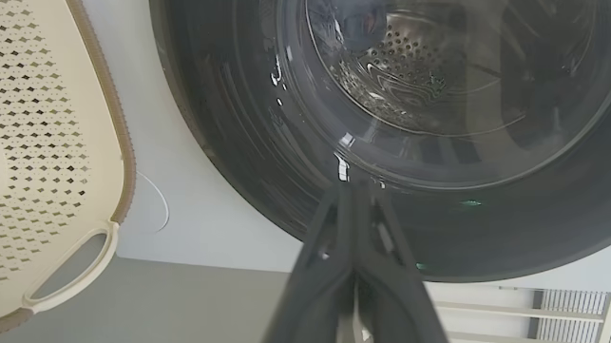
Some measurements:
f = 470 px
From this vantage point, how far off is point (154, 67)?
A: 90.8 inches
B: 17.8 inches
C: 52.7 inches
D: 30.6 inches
B
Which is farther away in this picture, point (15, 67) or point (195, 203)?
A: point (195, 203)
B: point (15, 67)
A
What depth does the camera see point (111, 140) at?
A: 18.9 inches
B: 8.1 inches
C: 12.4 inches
A
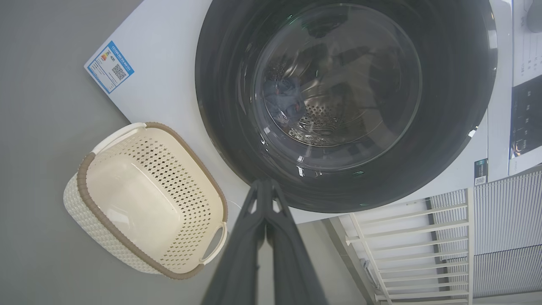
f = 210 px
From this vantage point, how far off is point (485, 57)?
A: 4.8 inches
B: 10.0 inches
B
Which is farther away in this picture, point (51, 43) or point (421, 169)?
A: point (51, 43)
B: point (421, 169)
A
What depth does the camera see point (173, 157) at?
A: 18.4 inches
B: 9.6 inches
A
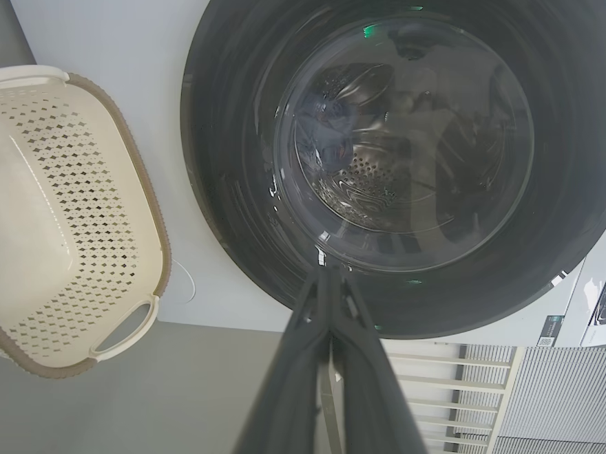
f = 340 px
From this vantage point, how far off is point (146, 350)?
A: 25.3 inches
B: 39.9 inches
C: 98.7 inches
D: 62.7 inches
A
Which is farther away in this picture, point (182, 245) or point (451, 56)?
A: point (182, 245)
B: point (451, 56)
A
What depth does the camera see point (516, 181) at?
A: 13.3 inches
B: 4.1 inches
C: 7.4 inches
A
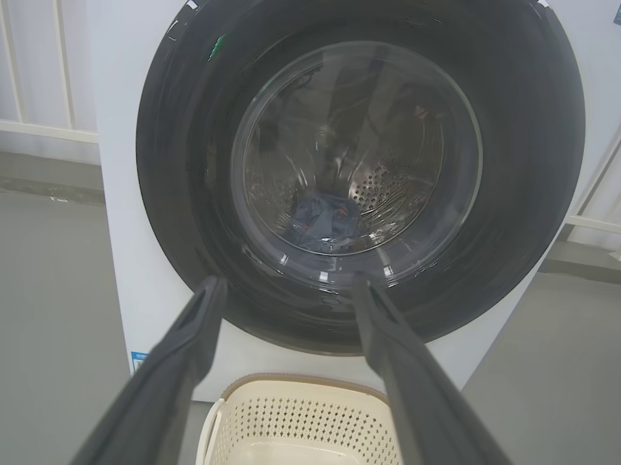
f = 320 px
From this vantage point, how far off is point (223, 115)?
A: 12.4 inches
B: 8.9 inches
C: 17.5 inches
A
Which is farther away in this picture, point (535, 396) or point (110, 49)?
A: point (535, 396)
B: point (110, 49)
A
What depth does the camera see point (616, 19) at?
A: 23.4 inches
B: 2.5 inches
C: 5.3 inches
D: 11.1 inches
D
